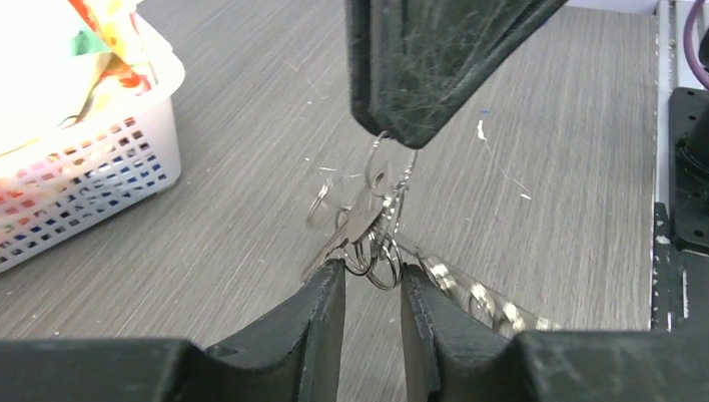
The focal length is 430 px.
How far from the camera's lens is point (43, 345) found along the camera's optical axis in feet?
0.113

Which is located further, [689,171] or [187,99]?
[187,99]

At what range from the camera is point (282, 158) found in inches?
15.99

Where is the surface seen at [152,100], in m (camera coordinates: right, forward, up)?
(-0.136, 0.303, 0.068)

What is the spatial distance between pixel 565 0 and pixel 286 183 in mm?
314

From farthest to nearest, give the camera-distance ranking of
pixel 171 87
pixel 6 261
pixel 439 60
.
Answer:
1. pixel 6 261
2. pixel 171 87
3. pixel 439 60

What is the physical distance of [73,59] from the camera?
36.9 cm

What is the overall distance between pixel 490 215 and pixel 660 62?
302 mm

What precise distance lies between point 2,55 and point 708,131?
576 millimetres

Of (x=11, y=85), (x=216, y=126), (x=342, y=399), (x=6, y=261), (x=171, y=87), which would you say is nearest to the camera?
(x=342, y=399)

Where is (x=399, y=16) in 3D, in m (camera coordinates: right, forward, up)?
(0.008, 0.082, 0.035)

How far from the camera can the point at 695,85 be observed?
423 millimetres

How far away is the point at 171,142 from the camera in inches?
14.09

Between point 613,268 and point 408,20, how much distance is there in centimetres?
28.6

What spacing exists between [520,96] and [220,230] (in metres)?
0.316

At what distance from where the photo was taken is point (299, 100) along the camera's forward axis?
0.465 metres

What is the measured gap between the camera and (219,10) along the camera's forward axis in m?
0.630

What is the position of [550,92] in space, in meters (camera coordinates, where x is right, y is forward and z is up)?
(0.201, 0.435, 0.111)

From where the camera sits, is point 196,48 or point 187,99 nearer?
point 187,99

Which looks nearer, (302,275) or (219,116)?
(302,275)

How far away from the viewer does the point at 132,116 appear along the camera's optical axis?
312mm

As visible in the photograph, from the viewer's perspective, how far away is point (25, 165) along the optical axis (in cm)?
28.4

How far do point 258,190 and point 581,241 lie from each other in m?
0.264
